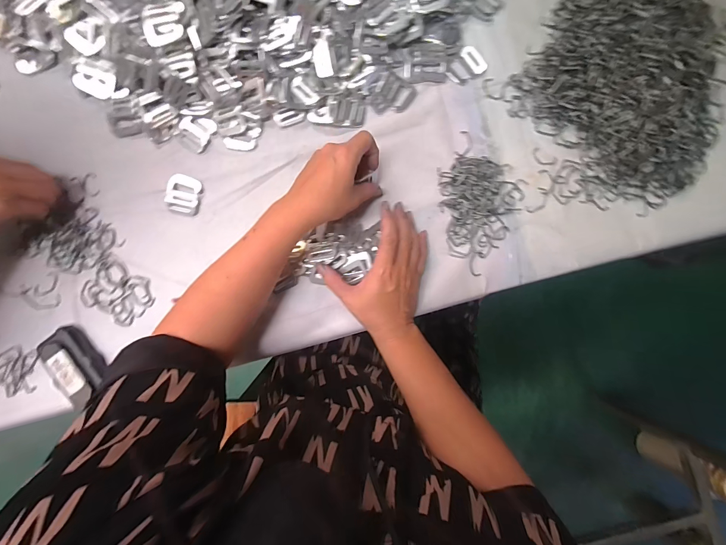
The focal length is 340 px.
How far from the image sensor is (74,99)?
1.411 ft

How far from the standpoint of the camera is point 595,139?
1.391 ft

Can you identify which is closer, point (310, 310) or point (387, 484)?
point (387, 484)

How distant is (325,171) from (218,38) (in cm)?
22.7

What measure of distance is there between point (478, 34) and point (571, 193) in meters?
0.241

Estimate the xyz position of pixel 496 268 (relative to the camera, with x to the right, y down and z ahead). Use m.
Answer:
(0.169, -0.006, 0.427)

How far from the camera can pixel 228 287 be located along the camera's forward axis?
0.325 metres

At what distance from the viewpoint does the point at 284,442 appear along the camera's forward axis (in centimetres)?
24.4

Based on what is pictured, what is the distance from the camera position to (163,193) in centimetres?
42.5

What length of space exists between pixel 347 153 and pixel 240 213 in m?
0.172

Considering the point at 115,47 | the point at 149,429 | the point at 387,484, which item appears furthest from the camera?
the point at 115,47

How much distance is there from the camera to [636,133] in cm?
40.0

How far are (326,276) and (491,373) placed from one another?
1.016 m

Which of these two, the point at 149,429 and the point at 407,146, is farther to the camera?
the point at 407,146

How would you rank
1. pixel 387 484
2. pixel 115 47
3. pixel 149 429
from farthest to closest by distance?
pixel 115 47 > pixel 387 484 > pixel 149 429

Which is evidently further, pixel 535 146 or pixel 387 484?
pixel 535 146

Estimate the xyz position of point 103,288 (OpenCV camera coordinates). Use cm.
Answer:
(-32.3, 2.0, 41.9)

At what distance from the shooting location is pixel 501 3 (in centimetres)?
44.4

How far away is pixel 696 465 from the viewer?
0.904m

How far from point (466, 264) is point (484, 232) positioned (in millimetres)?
46

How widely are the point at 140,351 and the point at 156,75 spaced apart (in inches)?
13.45

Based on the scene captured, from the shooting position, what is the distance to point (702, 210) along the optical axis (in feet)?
1.397

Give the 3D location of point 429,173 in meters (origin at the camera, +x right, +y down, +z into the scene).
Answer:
(0.085, -0.127, 0.433)
